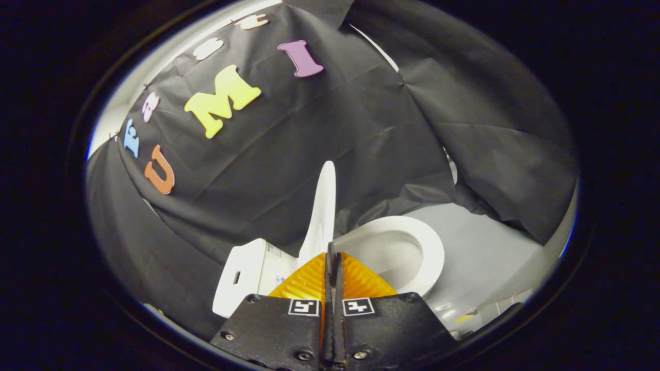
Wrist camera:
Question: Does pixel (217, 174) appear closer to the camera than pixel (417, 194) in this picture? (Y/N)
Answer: Y

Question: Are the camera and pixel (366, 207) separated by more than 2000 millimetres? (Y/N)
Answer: N

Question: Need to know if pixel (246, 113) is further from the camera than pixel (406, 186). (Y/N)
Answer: N

